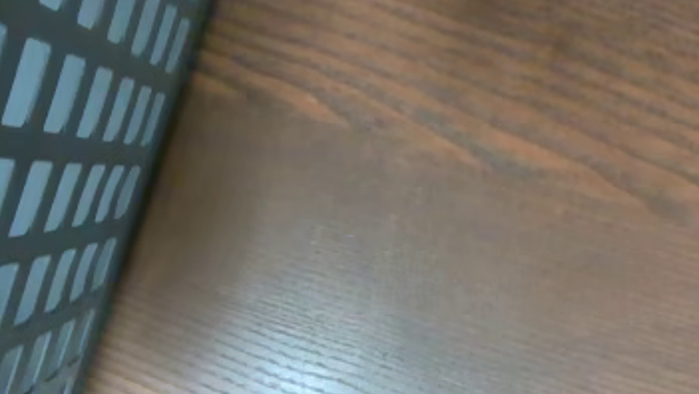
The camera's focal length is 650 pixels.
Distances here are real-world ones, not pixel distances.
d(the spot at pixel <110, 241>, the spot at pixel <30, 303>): 6.9 cm.
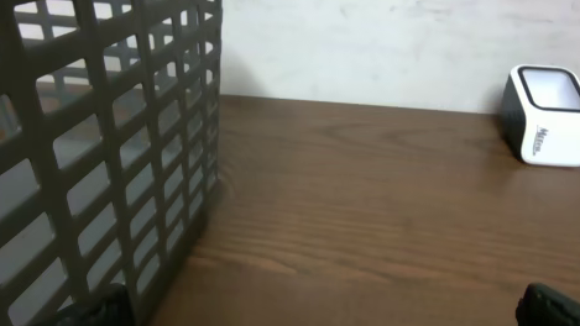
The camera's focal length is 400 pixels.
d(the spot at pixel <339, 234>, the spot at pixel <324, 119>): 24.3 cm.
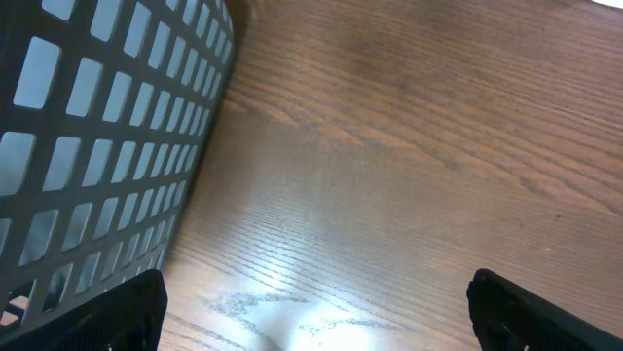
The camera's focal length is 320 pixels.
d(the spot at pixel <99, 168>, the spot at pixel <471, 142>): 33.0 cm.
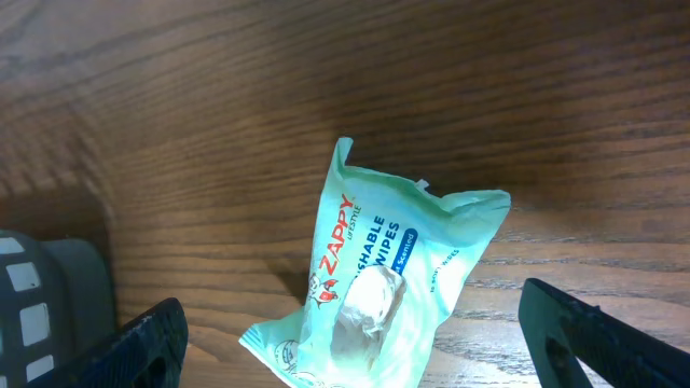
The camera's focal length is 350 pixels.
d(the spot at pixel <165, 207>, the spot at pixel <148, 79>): 8.5 cm.
